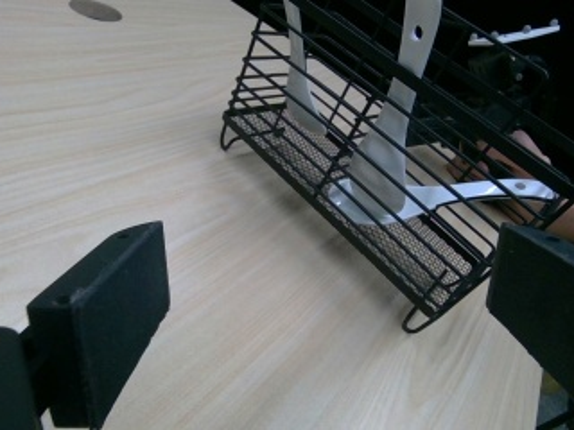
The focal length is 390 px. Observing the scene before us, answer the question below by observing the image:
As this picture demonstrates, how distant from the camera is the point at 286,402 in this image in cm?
18.5

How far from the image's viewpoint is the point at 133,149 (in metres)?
0.274

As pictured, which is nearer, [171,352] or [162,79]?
[171,352]

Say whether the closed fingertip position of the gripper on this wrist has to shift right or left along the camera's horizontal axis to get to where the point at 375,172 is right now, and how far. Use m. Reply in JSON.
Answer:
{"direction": "right", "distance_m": 0.039}

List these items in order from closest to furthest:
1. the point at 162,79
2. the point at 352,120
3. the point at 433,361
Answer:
the point at 433,361, the point at 162,79, the point at 352,120

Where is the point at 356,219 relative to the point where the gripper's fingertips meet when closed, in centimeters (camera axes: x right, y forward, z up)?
(3.1, 12.6, 0.5)

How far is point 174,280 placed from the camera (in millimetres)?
211

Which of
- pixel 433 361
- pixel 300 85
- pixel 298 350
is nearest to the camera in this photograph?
pixel 298 350

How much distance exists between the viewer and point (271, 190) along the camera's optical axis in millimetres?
297

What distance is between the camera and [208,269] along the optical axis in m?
0.224

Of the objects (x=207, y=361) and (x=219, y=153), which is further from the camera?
(x=219, y=153)

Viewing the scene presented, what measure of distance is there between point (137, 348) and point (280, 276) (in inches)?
6.36

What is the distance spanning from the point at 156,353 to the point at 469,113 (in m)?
0.181

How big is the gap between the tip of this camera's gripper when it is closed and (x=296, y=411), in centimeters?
11.1

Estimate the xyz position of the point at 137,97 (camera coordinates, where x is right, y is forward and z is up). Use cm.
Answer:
(-12.2, 32.0, 9.6)

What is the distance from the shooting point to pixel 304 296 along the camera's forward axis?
23.5cm

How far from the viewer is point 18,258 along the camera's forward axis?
188mm

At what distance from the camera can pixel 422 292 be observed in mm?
234

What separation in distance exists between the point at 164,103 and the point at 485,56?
0.301m

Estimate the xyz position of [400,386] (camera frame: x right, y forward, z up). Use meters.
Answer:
(0.063, 0.214, -0.095)

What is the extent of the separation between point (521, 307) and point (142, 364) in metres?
0.154

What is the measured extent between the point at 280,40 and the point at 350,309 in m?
0.431

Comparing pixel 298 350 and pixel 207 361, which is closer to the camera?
pixel 207 361

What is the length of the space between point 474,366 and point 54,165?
0.948 ft

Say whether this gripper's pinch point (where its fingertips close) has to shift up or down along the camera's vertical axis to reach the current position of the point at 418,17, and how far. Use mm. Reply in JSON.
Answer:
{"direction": "up", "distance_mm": 96}

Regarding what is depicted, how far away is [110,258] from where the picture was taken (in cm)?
7.4

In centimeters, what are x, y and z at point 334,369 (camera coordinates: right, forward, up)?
(2.5, 20.7, -8.3)
